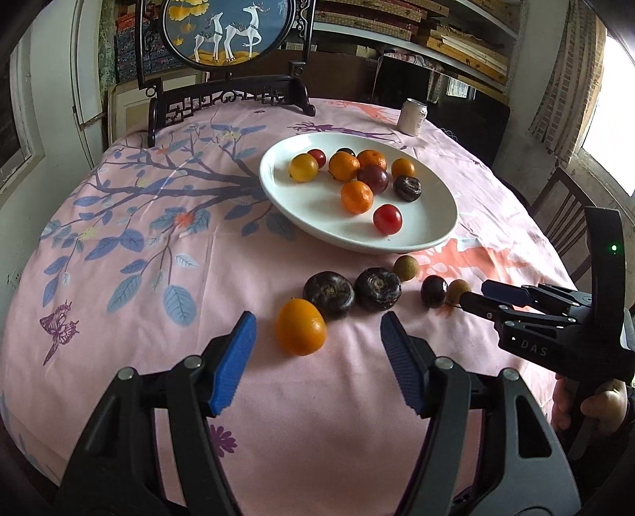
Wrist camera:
Q1. I want to know how far the point at (520, 254) is from the camera. Roughly is fine. Write numbers in words.
A1. eleven inches

Q2. Estimate the distance from the camera to the point at (139, 214). Roughly is fine. Write numbers in words.
A2. ten inches

Q3. When you look at this photo, can you tell me which of the two, the point at (324, 57) or the point at (328, 220), is positioned farther away from the camera that took it?
A3. the point at (324, 57)

Q4. For this image, is the camera closer to the point at (281, 410) or not, when compared with the point at (385, 296)? True or false?
A4. true

Q5. How far back from the lens is the point at (137, 274)? Roughly is fine. Write numbers in words.
A5. seven inches

Q6. How long would a straight line from the point at (520, 254) to the point at (137, 274) be? Roughly is fine. Write numbers in words.
A6. nineteen inches

